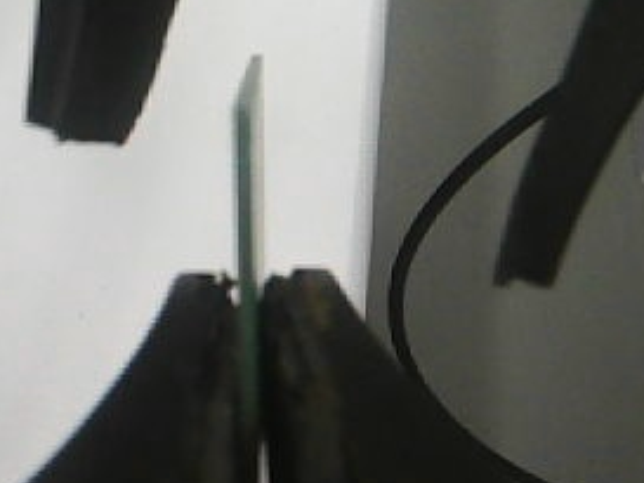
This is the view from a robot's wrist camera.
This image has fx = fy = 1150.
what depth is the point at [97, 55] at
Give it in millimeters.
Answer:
132 mm
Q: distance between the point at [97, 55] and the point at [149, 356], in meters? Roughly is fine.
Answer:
0.04 m
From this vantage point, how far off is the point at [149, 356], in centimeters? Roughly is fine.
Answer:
11 cm
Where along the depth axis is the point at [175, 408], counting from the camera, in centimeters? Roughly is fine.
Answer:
9 cm
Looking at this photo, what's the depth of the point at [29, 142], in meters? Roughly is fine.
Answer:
0.35 m
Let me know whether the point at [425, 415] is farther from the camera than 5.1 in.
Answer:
no
